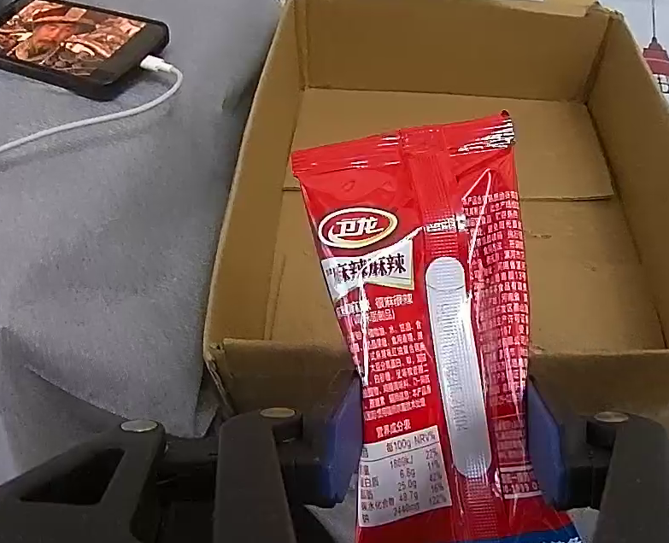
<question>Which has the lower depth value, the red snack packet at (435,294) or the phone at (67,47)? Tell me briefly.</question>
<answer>The red snack packet, I think.</answer>
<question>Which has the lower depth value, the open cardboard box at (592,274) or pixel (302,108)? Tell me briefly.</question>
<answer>The open cardboard box at (592,274), I think.</answer>
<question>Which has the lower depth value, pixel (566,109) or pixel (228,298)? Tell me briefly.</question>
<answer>Pixel (228,298), I think.</answer>
